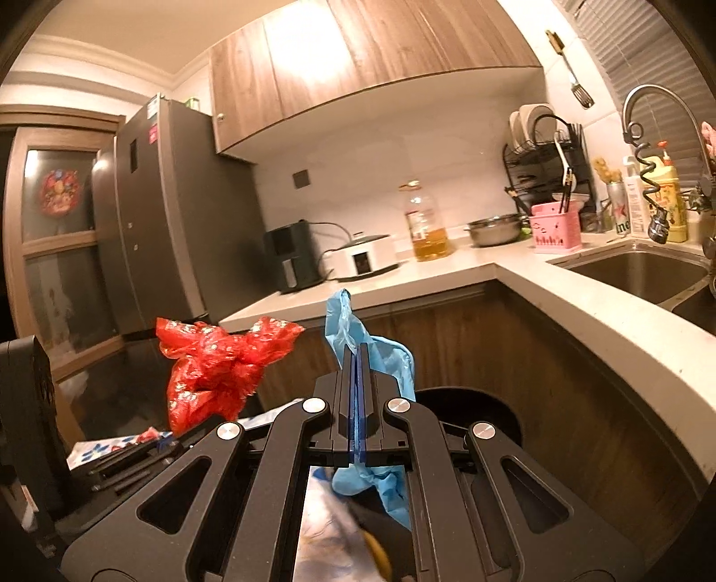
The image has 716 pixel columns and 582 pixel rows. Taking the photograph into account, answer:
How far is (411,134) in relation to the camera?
1.185 meters

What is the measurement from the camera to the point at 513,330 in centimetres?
68.3

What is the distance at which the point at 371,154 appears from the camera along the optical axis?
124.8 cm

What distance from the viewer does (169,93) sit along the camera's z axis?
138.8 cm

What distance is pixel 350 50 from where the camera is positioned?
81.9 centimetres

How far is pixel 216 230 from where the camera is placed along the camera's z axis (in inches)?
40.39

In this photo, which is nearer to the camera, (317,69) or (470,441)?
(470,441)

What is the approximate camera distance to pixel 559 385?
0.393 meters

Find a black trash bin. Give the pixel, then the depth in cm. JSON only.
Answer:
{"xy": [483, 414], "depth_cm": 31.2}

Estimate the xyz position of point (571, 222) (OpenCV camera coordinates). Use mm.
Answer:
(570, -165, 533)

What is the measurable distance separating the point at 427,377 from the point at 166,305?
0.970 metres

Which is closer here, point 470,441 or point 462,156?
point 470,441

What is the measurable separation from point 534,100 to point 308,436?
1501 mm

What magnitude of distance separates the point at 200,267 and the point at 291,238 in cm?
43.2

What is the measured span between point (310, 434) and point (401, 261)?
47.01 inches

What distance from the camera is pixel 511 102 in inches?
39.80

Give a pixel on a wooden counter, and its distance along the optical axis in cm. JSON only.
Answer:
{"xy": [582, 323], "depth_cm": 26.0}

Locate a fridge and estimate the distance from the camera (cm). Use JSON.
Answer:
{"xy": [179, 224], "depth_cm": 82.2}

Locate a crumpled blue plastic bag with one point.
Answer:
(354, 325)

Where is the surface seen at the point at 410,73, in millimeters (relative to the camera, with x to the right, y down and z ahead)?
(217, -819, 806)

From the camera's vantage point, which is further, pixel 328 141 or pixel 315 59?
pixel 328 141
